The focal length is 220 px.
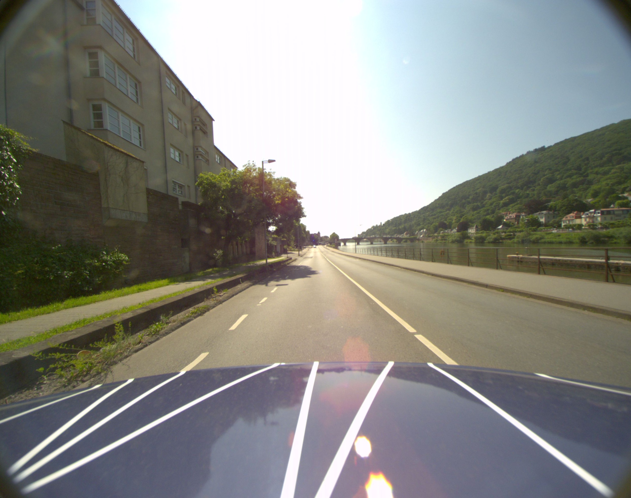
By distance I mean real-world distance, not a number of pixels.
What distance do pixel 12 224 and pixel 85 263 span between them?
179cm

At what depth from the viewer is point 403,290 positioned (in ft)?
27.3

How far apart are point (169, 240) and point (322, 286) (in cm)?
949

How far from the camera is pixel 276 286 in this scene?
10.4 m

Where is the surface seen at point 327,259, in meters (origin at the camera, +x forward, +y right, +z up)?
(30.33, 1.51, -1.10)

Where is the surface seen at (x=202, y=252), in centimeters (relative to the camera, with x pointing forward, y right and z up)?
(1641, -848, -4)

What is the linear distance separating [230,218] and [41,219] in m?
14.3

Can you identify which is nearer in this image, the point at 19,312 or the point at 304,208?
the point at 19,312

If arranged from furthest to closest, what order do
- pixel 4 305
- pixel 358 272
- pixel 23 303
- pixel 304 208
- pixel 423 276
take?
pixel 304 208 → pixel 358 272 → pixel 423 276 → pixel 23 303 → pixel 4 305

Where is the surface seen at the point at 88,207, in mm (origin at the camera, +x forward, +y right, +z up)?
(8254, -8515, 1646)

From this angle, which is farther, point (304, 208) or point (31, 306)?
point (304, 208)

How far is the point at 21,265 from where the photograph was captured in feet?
18.6

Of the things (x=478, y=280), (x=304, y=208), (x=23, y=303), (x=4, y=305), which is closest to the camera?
(x=4, y=305)

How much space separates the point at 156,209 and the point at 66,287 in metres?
6.37

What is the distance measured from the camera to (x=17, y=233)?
6.17 metres

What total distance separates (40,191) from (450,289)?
14.1 metres

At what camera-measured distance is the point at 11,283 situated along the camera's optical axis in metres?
5.36

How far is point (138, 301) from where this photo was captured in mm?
6920

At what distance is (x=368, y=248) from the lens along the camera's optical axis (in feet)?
120

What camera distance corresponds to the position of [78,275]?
6863mm

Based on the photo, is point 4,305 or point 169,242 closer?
point 4,305

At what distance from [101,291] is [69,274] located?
1142 millimetres

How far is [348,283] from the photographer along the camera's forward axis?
33.3 ft
